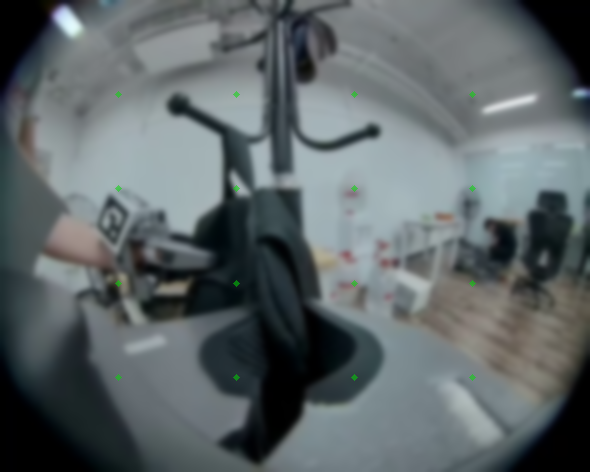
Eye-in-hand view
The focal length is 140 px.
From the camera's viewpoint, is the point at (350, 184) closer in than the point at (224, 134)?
No

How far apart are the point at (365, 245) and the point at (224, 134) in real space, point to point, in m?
1.53 m

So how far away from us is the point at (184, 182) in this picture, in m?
1.11 m

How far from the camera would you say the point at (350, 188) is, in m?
1.35 m

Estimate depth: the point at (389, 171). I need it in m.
1.66 m

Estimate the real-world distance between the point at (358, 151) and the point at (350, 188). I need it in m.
0.61 m

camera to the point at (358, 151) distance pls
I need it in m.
1.50 m

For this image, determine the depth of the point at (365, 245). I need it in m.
1.39 m

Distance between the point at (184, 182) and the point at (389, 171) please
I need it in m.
2.51 m

